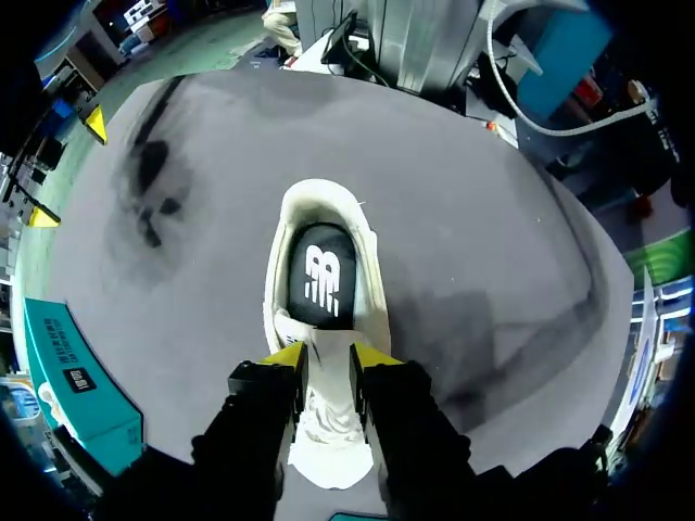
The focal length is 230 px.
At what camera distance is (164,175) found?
264mm

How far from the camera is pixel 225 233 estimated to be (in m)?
0.244

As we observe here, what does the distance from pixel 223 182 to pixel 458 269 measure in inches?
12.02

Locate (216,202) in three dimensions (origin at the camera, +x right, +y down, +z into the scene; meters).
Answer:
(-0.154, -0.072, 0.252)

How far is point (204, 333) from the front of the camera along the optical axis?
22.2cm

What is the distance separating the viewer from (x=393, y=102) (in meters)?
0.280

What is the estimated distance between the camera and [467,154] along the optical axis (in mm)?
264

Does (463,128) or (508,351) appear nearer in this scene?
(508,351)

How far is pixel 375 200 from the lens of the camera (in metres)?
0.250

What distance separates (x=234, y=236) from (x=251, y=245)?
27mm

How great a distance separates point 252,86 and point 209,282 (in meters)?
0.333

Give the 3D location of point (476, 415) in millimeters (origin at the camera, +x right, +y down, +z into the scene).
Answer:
(171, 194, 200)

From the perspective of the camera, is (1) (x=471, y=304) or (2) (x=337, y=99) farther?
(2) (x=337, y=99)

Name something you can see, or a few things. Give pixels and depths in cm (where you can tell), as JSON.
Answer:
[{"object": "white tongue", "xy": [323, 375], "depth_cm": 12.8}, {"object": "shoe", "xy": [286, 218]}, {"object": "black insole", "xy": [323, 277]}]

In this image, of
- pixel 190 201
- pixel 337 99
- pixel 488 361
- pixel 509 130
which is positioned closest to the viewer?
pixel 488 361

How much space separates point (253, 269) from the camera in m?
0.236

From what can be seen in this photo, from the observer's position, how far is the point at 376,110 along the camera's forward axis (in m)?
0.277

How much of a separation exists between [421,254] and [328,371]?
164 mm
